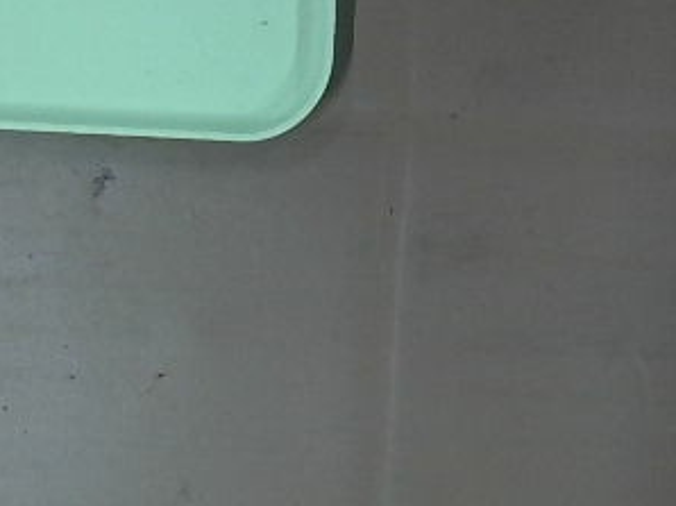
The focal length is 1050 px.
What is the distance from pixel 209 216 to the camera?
428 millimetres

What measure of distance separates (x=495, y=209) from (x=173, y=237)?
13.0 centimetres

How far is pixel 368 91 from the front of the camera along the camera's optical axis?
423mm

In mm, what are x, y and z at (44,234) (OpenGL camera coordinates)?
(-118, 7, -428)

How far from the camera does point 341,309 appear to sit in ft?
1.423

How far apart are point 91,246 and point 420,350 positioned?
0.460ft

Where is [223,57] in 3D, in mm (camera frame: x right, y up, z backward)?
(-44, 75, -421)

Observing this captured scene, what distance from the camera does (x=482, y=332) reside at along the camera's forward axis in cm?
43.5

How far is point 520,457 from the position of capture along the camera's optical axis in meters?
0.443

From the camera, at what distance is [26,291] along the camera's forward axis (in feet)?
1.413

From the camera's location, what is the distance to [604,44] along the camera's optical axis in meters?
0.421

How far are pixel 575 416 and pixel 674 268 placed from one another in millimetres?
74

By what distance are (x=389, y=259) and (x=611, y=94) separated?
0.110m

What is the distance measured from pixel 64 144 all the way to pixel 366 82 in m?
0.121

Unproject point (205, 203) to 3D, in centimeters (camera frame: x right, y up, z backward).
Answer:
(-5.3, 2.0, -42.7)

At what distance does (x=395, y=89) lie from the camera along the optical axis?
0.423 meters

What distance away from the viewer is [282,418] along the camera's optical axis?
0.439 m

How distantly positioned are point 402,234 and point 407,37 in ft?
0.252
